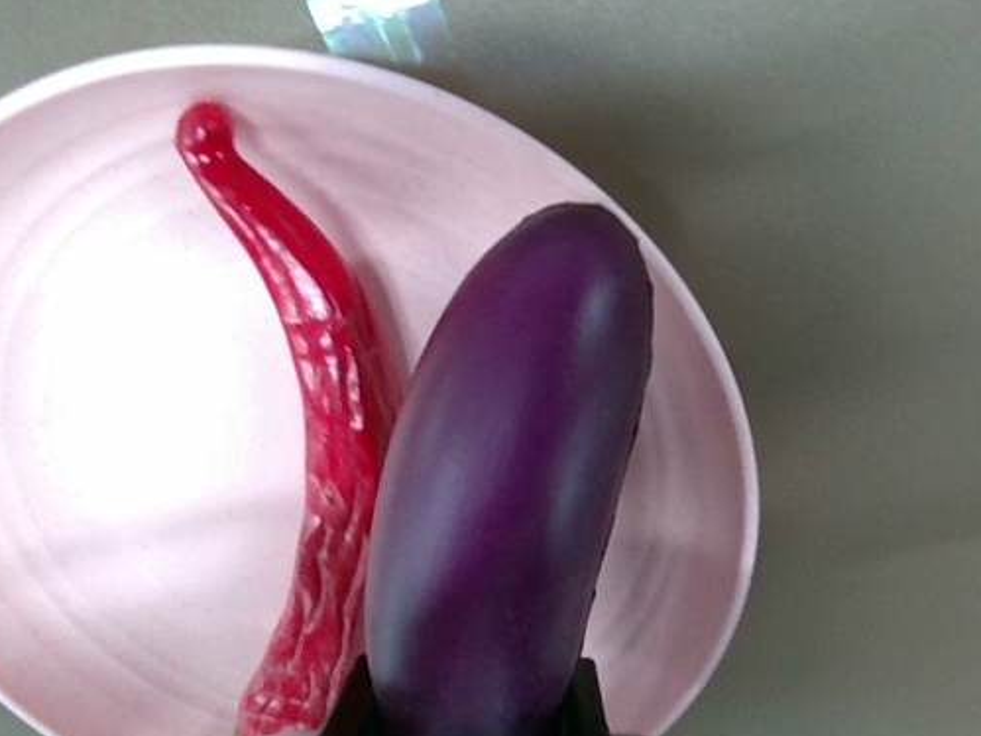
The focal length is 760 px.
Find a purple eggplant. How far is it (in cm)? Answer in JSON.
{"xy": [518, 422], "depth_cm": 11.0}
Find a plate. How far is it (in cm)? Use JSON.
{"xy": [97, 437], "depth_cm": 18.3}
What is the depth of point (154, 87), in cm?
13.3
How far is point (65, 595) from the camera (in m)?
0.194
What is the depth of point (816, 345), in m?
0.170
